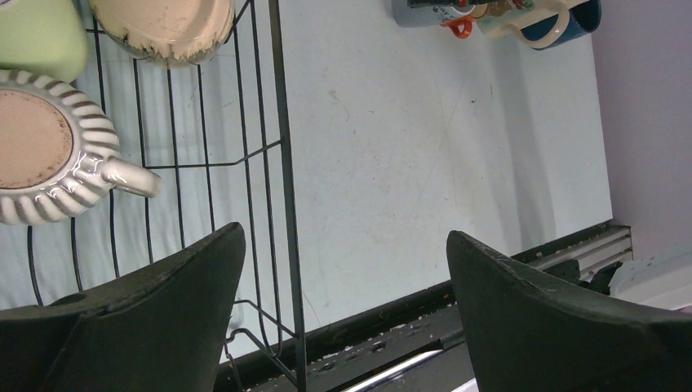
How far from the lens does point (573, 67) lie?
66.3 centimetres

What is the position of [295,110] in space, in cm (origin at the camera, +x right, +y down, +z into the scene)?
(-5.9, -9.8, 39.7)

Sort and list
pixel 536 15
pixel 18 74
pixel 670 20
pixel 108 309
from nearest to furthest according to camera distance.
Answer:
pixel 108 309, pixel 18 74, pixel 536 15, pixel 670 20

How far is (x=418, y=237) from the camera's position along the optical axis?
0.475 meters

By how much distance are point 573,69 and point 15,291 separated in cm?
85.7

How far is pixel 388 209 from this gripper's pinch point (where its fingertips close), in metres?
0.308

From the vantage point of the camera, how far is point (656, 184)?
68.3 centimetres

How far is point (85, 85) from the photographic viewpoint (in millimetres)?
302

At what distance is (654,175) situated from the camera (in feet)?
2.243

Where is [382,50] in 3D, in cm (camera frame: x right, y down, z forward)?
(4.5, -19.1, 45.4)

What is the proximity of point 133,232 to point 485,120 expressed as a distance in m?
0.490

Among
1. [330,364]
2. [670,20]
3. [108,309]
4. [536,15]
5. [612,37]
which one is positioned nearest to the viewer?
[108,309]

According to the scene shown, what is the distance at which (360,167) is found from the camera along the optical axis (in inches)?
17.08

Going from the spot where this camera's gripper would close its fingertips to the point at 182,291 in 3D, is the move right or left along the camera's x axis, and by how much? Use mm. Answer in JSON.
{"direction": "left", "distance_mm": 43}

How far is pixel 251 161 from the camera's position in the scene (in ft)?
1.222

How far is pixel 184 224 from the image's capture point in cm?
34.0

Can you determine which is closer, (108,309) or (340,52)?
(108,309)

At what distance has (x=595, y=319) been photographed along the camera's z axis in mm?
61

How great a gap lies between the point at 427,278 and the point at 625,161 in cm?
55.5

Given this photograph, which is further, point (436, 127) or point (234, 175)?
point (436, 127)

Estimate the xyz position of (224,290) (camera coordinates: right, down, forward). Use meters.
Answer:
(-0.045, 0.034, 0.127)

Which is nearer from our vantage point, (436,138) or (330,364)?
(330,364)

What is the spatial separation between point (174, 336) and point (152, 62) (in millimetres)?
260

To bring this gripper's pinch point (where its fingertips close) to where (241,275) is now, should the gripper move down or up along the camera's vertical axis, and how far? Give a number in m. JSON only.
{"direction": "down", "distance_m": 0.064}

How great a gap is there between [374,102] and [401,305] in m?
0.265

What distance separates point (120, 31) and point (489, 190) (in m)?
0.494

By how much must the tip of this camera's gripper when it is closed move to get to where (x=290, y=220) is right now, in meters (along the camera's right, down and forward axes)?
(-0.037, -0.002, 0.087)
